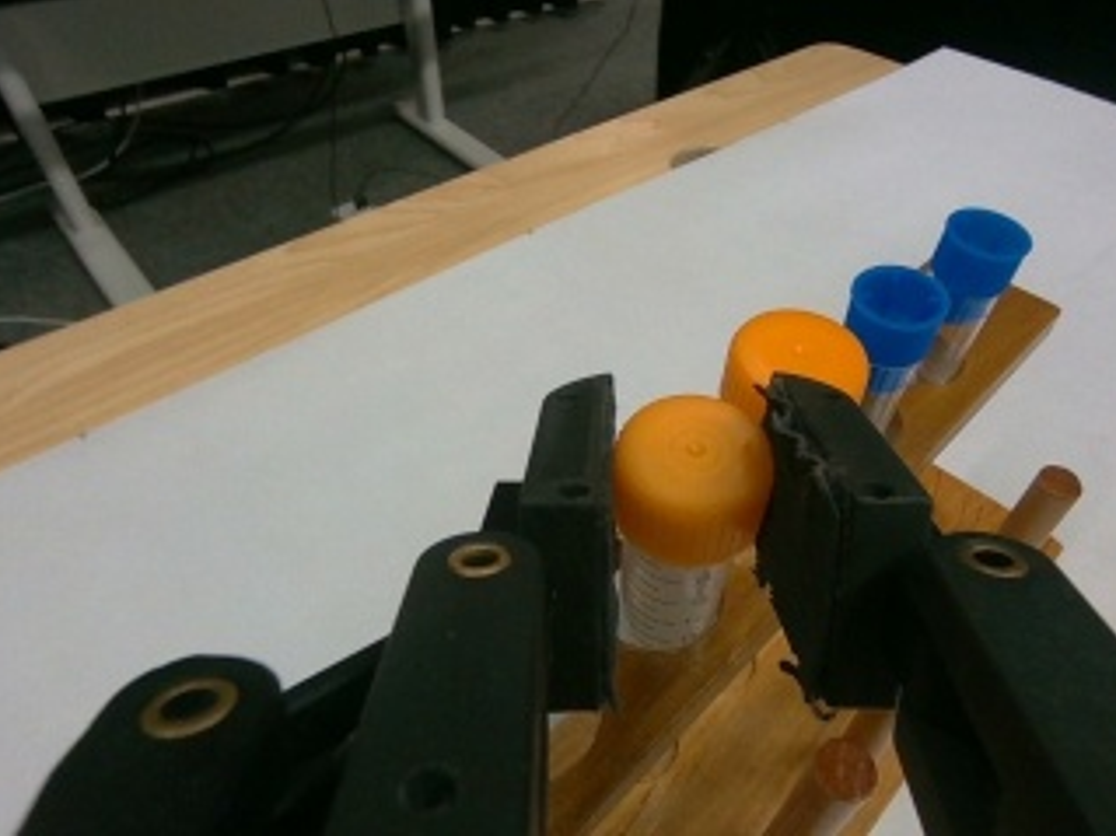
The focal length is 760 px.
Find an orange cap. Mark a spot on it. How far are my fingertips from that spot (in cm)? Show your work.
Where the fingertips would meet: at (683, 468), depth ≈ 11.4 cm
Orange cap: at (694, 459), depth ≈ 9.1 cm
Ahead = object depth - fingertip depth = 9.1 - 11.4 = -2.3 cm
Right of the fingertips ≈ -0.1 cm
Down from the fingertips ≈ -0.2 cm
Distance = √(ahead² + right² + down²) = √((-2.3)² + (-0.1)² + (-0.2)²) = 2.3 cm
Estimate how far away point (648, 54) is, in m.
2.202
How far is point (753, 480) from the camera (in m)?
0.091
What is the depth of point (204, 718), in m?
0.058
